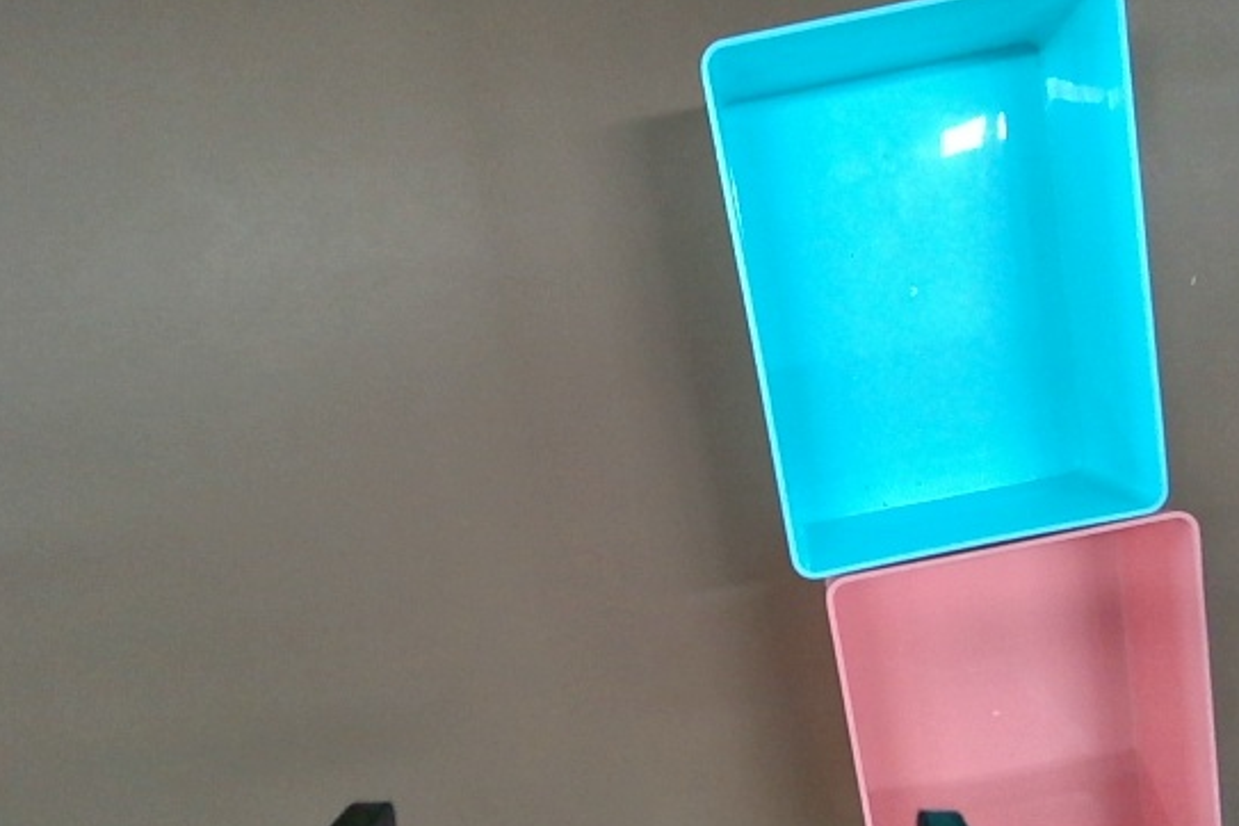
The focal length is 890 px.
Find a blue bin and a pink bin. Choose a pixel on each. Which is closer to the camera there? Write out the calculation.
Blue bin: at (927, 156), depth ≈ 60.5 cm
Pink bin: at (1027, 676), depth ≈ 68.4 cm
Comparison: 60.5 < 68.4
Closer: blue bin
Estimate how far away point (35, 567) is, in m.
0.648
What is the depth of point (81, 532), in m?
0.643
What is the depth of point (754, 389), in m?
0.634
